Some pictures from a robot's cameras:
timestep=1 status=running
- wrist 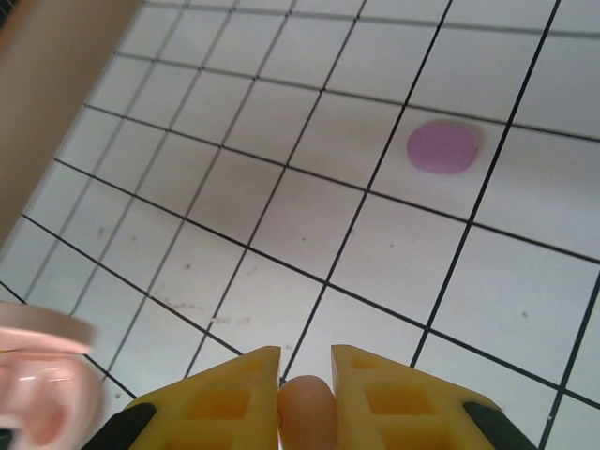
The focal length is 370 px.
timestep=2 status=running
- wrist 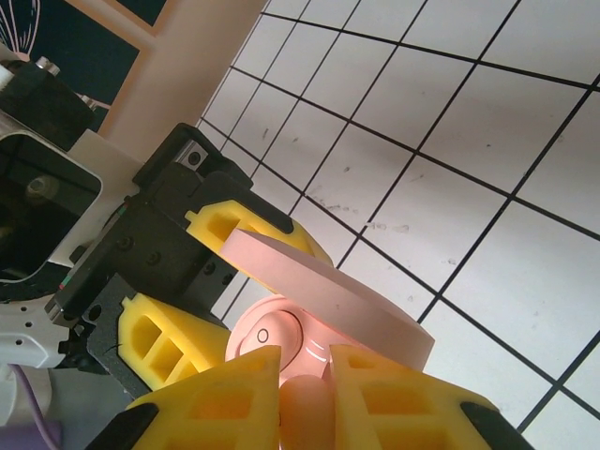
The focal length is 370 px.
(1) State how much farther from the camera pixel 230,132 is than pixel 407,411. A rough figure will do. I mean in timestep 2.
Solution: 20 in.
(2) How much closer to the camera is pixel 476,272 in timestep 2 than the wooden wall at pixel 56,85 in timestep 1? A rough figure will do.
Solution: 13 in.
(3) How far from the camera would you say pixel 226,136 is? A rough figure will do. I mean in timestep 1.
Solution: 18 in.
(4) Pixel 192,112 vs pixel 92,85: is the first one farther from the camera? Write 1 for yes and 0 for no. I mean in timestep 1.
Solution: 0
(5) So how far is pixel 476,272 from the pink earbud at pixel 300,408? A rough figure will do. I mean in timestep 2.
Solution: 10 in.
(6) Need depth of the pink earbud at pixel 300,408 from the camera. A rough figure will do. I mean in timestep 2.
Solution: 3 in.
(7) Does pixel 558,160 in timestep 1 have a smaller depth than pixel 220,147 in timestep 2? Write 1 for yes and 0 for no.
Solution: 1
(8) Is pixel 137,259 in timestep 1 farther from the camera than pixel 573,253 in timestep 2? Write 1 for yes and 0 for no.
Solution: 1
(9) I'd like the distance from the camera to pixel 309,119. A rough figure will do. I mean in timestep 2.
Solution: 19 in.
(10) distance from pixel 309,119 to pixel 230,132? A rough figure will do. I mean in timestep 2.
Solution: 6 in.
